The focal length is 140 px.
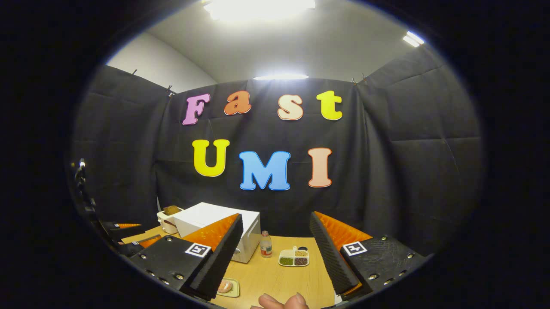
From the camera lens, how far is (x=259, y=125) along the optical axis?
2.978 ft

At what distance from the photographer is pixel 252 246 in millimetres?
550

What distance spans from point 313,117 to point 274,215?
793 millimetres

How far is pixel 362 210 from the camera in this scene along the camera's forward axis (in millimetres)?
664

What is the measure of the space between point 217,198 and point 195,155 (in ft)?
1.336

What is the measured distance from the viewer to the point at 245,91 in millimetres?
956

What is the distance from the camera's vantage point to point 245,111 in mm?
930

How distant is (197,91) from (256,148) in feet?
2.926

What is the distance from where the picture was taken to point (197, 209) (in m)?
0.645

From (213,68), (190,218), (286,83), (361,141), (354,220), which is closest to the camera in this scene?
(190,218)

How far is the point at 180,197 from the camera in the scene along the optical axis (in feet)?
2.934

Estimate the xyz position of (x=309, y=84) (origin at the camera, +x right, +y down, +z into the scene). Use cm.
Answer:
(27.6, -67.4, 94.2)

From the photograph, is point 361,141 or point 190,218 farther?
point 361,141

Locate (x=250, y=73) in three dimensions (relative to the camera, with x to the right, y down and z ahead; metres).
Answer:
(-0.502, -1.925, 2.237)

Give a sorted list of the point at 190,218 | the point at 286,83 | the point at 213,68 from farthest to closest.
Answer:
the point at 213,68, the point at 286,83, the point at 190,218

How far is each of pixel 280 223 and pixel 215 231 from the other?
2.748ft

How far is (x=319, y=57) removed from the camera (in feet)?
5.191

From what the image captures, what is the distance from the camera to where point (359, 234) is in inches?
3.19

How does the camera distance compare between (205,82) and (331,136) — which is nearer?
(331,136)

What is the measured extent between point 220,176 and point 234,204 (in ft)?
0.778

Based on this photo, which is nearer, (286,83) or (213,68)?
(286,83)

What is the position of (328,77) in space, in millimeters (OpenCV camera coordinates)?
(1036, -1786, 2099)

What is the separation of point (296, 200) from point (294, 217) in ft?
0.460
